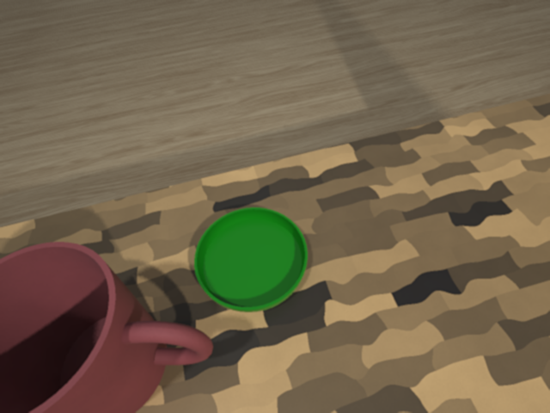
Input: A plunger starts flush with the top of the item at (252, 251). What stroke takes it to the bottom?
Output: Approximately 1.1 cm
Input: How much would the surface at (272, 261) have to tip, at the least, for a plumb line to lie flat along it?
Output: Approximately 90°
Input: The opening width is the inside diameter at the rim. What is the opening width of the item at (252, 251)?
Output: Approximately 8.3 cm
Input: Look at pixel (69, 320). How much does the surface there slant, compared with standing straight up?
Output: Approximately 4°
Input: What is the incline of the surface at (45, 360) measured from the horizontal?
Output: Approximately 86°
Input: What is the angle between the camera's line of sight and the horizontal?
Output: Approximately 54°
